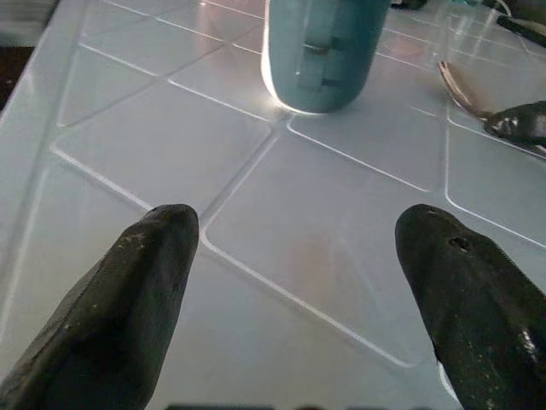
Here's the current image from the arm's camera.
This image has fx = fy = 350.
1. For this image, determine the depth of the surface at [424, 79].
The camera is 32.0 cm from the surface at [424, 79].
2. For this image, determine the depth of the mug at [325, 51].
The camera is 19.7 cm from the mug at [325, 51].
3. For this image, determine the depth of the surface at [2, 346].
The camera is 10.4 cm from the surface at [2, 346].
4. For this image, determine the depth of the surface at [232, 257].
The camera is 14.0 cm from the surface at [232, 257].
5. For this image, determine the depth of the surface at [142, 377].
The camera is 6.6 cm from the surface at [142, 377].
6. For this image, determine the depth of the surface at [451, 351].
The camera is 7.3 cm from the surface at [451, 351].
